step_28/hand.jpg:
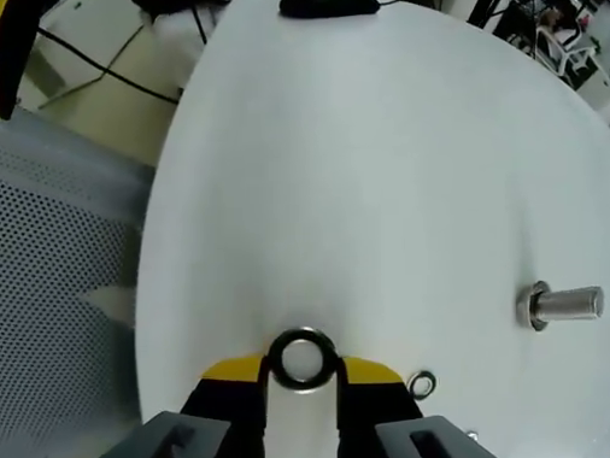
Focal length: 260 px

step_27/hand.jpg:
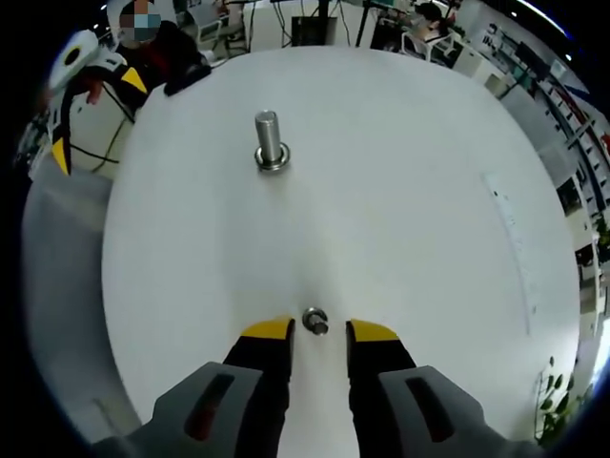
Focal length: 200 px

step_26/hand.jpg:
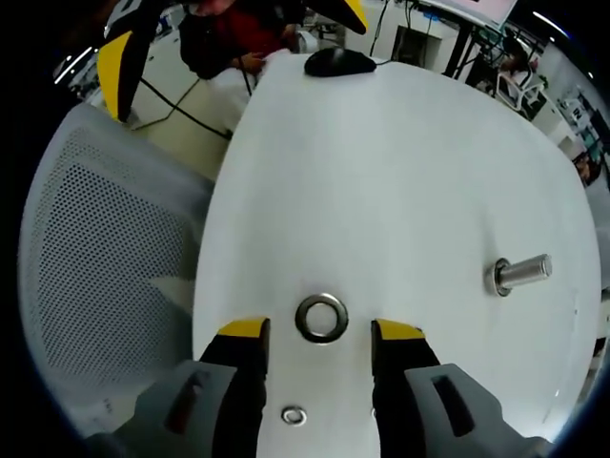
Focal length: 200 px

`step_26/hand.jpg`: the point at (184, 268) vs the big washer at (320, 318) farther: The point at (184, 268).
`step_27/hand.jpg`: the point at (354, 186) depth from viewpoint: 202 mm.
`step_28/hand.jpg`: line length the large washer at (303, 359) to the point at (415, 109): 180 mm.
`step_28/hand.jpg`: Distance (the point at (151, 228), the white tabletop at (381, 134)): 155 mm.
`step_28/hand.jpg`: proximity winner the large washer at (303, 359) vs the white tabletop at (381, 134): The large washer.
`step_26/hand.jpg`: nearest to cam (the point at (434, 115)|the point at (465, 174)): The point at (465, 174).
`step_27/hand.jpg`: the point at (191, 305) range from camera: 154 mm.
